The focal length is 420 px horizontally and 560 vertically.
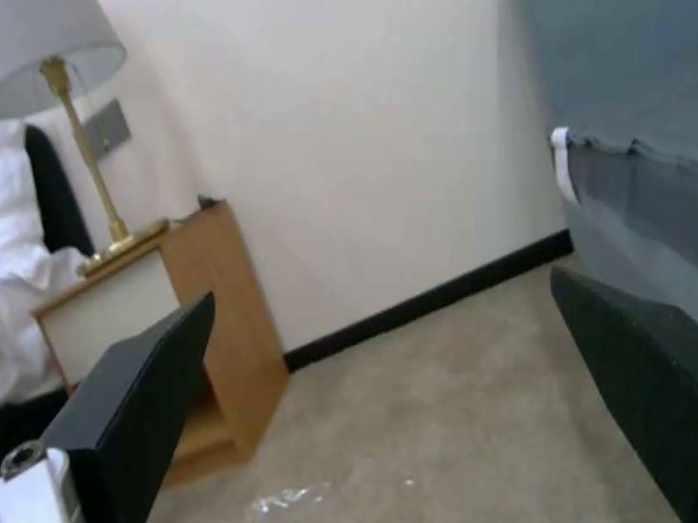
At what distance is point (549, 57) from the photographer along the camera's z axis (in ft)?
2.656

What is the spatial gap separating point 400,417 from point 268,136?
2.094 ft

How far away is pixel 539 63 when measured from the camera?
0.821 m

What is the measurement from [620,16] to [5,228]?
1.490m

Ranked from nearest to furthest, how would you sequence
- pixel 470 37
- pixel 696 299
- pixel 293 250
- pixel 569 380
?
pixel 696 299 → pixel 569 380 → pixel 470 37 → pixel 293 250

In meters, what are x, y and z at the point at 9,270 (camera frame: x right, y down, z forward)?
(-0.872, 0.017, 1.080)

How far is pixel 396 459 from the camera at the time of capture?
749mm

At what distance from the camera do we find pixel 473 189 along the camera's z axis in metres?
1.043

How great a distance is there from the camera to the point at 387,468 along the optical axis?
74.0cm

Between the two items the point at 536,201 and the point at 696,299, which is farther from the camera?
the point at 536,201

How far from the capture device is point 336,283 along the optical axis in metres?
1.175

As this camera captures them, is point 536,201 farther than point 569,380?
Yes

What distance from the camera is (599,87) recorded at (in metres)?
0.788

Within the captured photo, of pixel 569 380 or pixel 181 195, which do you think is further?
pixel 181 195

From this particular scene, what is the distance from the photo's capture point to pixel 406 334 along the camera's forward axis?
1.100 m

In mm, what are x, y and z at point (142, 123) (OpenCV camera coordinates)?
(-587, -296, 1192)

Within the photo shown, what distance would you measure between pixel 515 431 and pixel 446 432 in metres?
0.122

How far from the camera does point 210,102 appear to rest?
1136 millimetres

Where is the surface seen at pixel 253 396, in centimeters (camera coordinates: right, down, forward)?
(-23.7, 25.0, 105.5)

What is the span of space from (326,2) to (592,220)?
0.725 m

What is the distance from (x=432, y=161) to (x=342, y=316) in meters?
0.405

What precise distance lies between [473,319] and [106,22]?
3.344ft

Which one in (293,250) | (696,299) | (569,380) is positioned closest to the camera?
(696,299)
